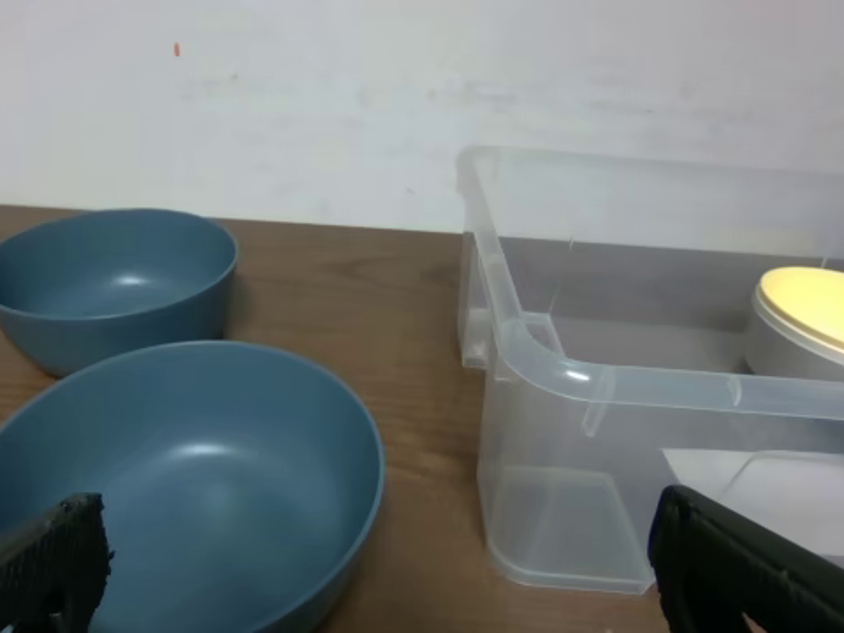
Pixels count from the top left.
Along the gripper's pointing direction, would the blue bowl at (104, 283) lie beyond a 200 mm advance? yes
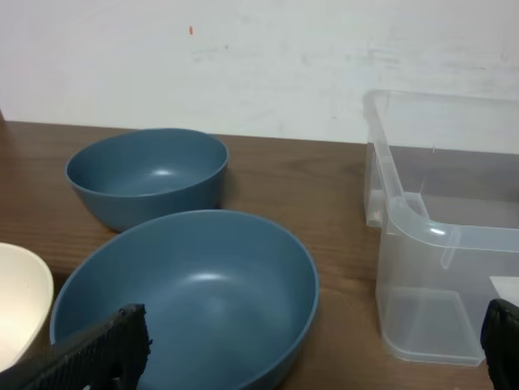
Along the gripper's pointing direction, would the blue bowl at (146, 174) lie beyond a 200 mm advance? yes
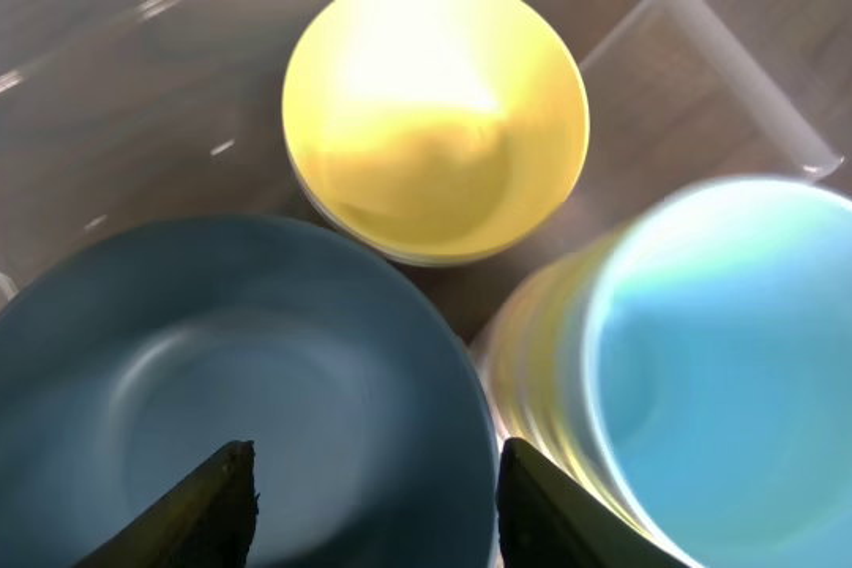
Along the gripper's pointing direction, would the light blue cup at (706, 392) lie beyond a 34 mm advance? yes
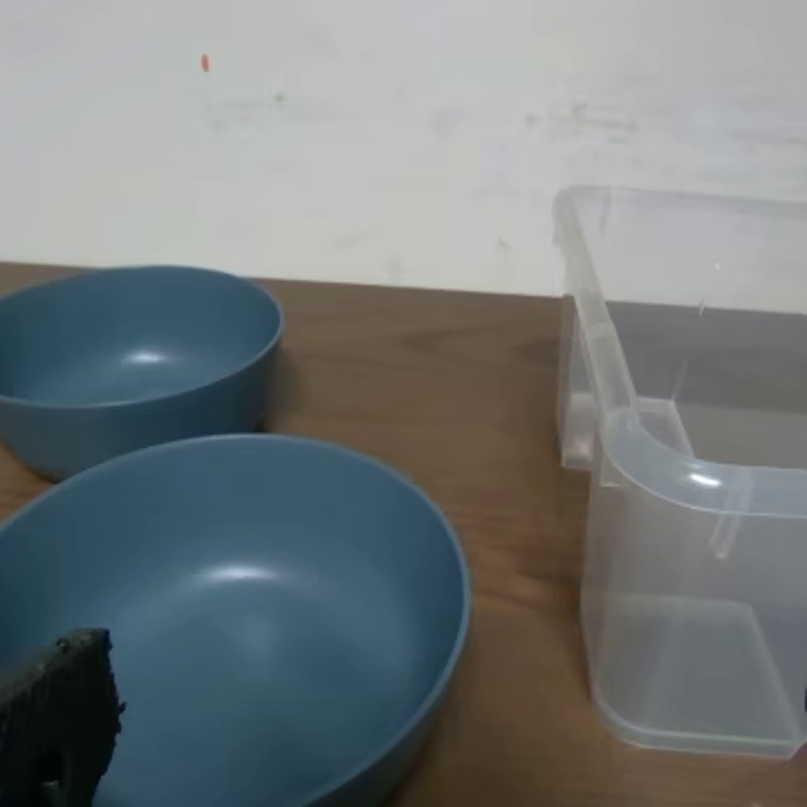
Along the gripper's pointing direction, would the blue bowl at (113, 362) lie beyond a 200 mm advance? yes
